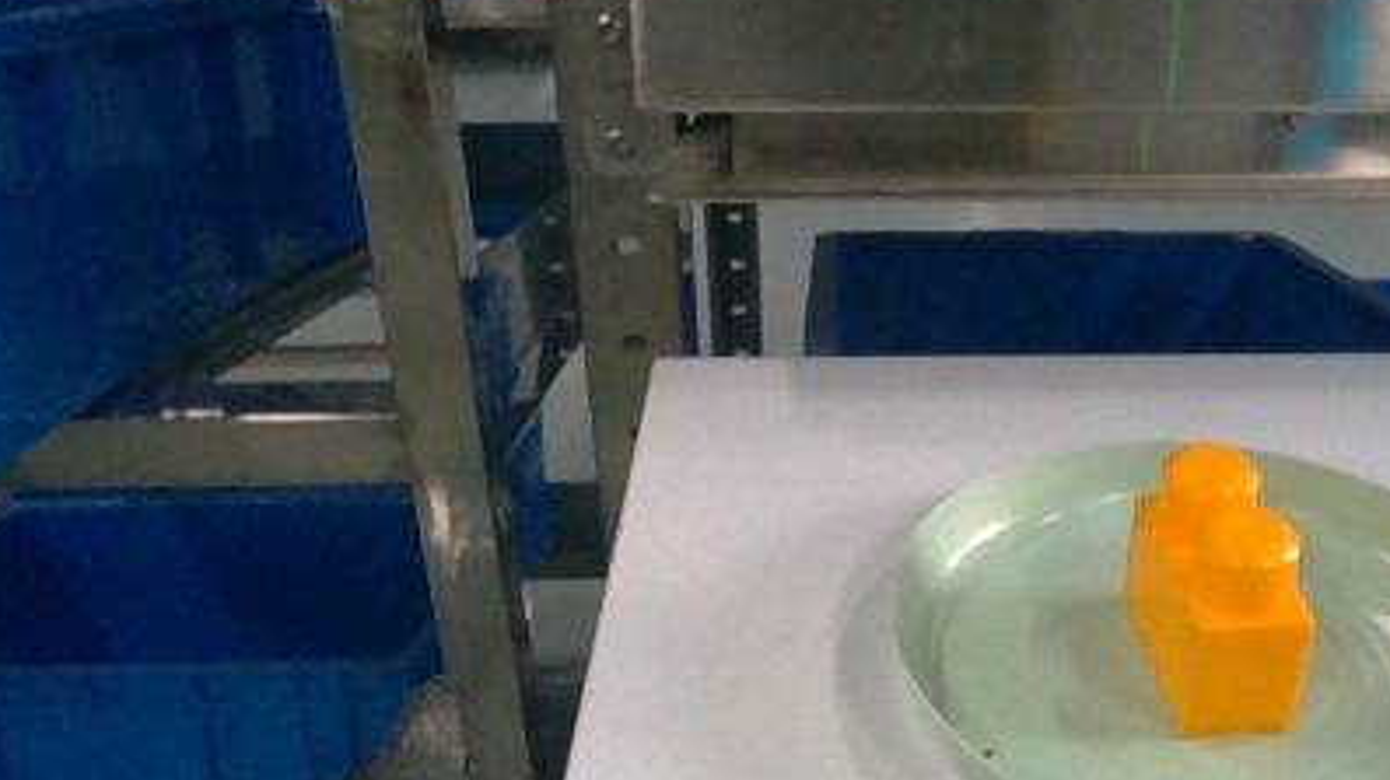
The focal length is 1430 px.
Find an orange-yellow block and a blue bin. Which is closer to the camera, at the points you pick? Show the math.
Orange-yellow block: at (1213, 557), depth ≈ 35.0 cm
Blue bin: at (15, 187), depth ≈ 56.6 cm
Depths: 35.0 < 56.6
Answer: orange-yellow block
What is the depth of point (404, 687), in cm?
88.9
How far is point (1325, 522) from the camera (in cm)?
44.4
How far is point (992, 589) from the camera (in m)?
0.415
